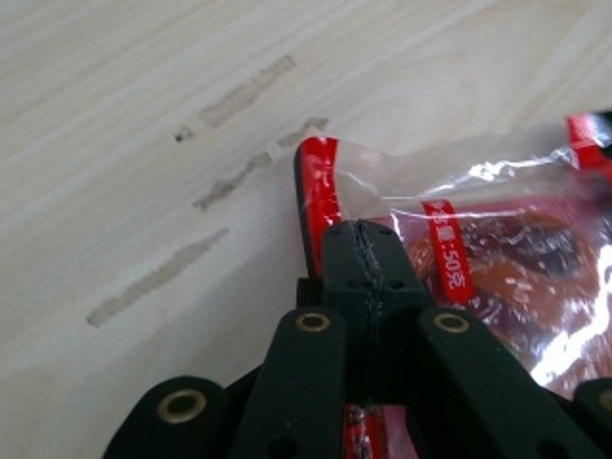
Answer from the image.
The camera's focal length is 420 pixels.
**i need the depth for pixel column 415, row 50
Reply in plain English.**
5.9 inches from the camera.

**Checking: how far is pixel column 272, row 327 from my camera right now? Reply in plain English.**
Depth: 4.8 inches.

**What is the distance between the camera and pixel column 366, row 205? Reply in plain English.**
About 4.5 inches.

